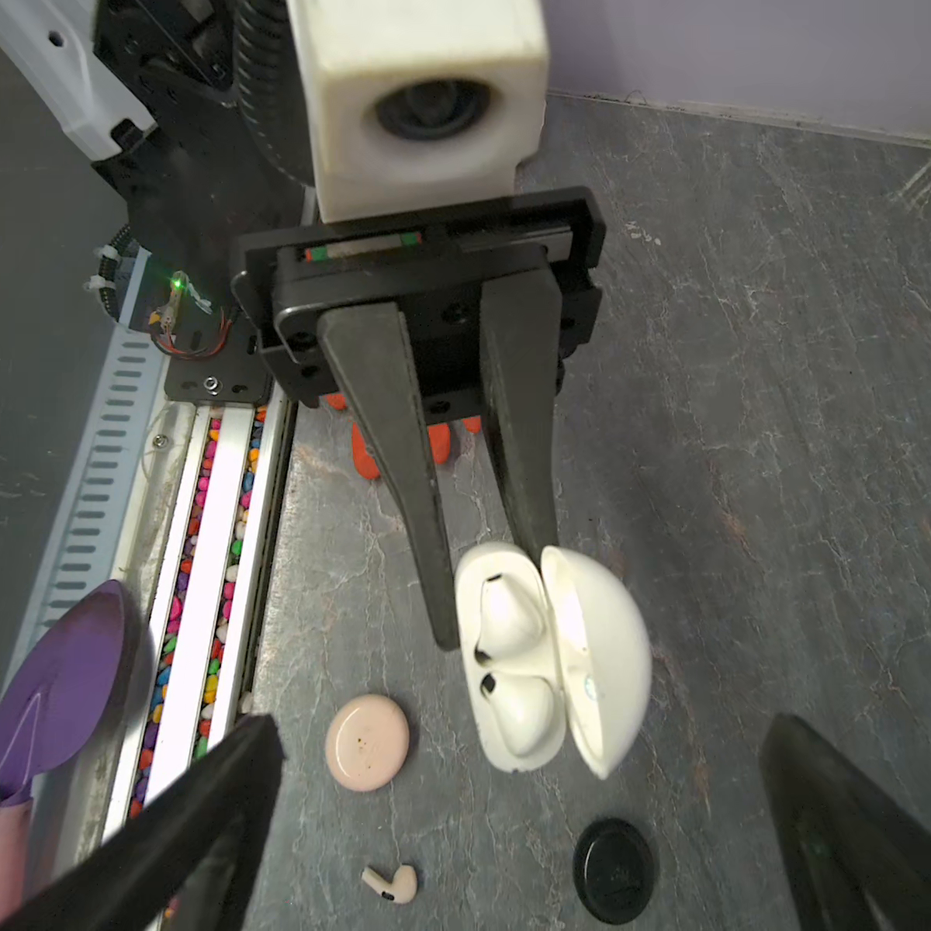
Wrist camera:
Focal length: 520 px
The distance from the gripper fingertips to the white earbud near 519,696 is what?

Around 1.7 cm.

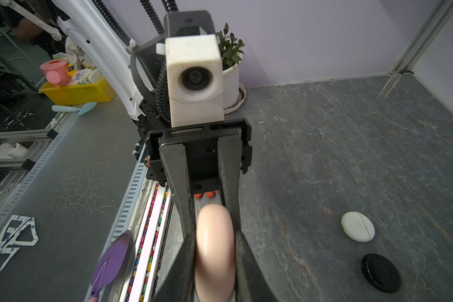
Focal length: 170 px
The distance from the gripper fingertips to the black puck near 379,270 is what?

Around 35.3 cm.

